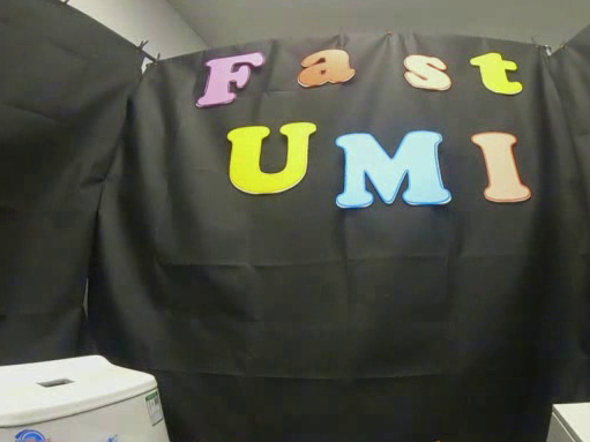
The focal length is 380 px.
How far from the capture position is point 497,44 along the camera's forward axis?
133.5 cm

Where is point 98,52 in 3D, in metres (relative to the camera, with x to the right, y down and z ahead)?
(-0.862, -0.873, 1.319)

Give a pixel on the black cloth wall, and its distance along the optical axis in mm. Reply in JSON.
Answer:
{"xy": [350, 322], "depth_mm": 1045}

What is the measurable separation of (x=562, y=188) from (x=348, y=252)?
0.764 meters

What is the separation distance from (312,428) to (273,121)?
117.8 cm

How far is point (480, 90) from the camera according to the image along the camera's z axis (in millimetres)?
1253

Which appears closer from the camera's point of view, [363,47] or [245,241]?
[245,241]

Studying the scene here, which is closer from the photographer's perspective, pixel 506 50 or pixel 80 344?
pixel 80 344

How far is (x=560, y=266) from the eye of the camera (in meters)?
0.956

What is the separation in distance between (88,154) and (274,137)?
2.303ft

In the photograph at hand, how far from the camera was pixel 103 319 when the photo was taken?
3.820ft

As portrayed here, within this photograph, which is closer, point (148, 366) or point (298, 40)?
point (148, 366)

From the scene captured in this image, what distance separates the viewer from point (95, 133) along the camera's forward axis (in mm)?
1302

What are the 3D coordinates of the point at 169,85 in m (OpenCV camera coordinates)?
(-0.541, -0.671, 1.457)

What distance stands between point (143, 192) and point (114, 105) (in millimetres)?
521

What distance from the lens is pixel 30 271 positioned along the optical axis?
980mm

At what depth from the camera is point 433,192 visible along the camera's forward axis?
3.721 feet

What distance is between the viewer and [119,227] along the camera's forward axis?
125.8 cm
